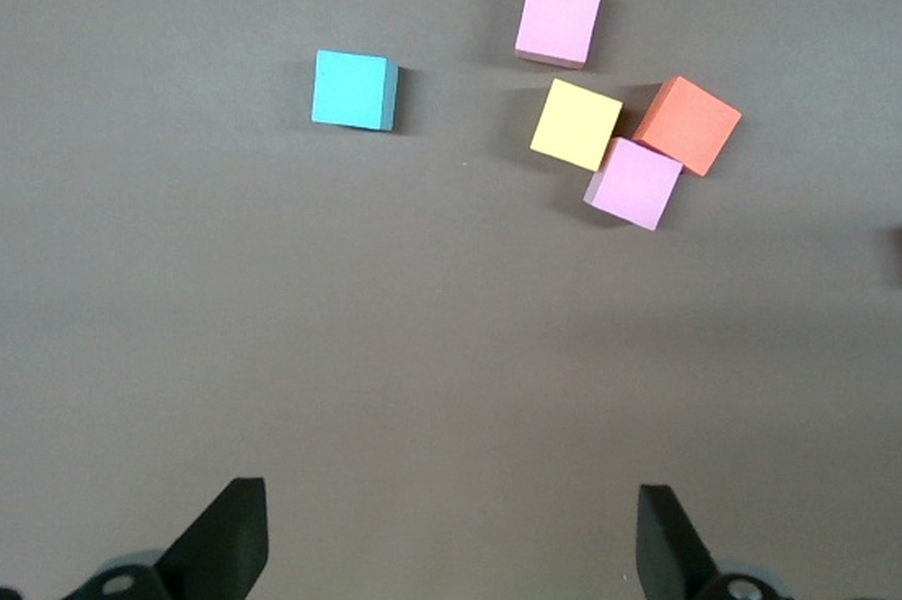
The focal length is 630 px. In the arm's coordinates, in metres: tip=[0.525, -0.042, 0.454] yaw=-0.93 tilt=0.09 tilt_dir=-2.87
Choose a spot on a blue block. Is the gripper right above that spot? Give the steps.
Blue block: pixel (354, 87)
Spot straight below the gripper: (498, 258)
Error right in the image ≈ -0.117 m
Error up in the image ≈ 0.157 m
Image right, in the arm's axes = (cos(yaw), sin(yaw)) = (cos(-0.93), sin(-0.93)) = (0.598, -0.802)
Image up, in the arm's axes = (-sin(yaw), cos(yaw)) = (0.802, 0.598)
Move = error right × image right + error up × image up = -0.117 × (0.598, -0.802) + 0.157 × (0.802, 0.598) = (0.056, 0.188) m
Target = tip + move = (0.525, -0.042) + (0.056, 0.188) = (0.581, 0.146) m
Length of the move = √(0.056² + 0.188²) = 0.196 m
Lined up (within 0.02 m)? 0.196 ≥ 0.02, so no
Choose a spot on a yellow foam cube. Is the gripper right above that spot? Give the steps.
Yellow foam cube: pixel (579, 116)
Spot straight below the gripper: (498, 258)
Error right in the image ≈ 0.073 m
Error up in the image ≈ 0.129 m
Image right, in the arm's axes = (cos(yaw), sin(yaw)) = (cos(-0.93), sin(-0.93)) = (0.598, -0.802)
Image up, in the arm's axes = (-sin(yaw), cos(yaw)) = (0.802, 0.598)
Move = error right × image right + error up × image up = 0.073 × (0.598, -0.802) + 0.129 × (0.802, 0.598) = (0.147, 0.019) m
Target = tip + move = (0.525, -0.042) + (0.147, 0.019) = (0.672, -0.023) m
Length of the move = √(0.147² + 0.019²) = 0.148 m
Lined up (within 0.02 m)? 0.148 ≥ 0.02, so no
